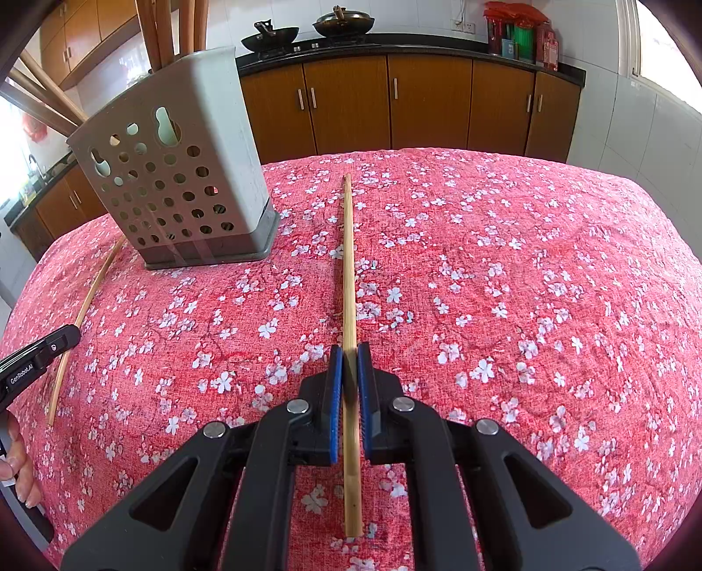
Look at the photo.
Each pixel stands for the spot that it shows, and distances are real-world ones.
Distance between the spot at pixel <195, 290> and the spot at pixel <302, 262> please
approximately 8 centimeters
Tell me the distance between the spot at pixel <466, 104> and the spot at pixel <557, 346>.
approximately 137 centimeters
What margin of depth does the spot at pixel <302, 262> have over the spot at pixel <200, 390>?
approximately 5 centimeters
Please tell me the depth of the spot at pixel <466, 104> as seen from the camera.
approximately 102 centimeters
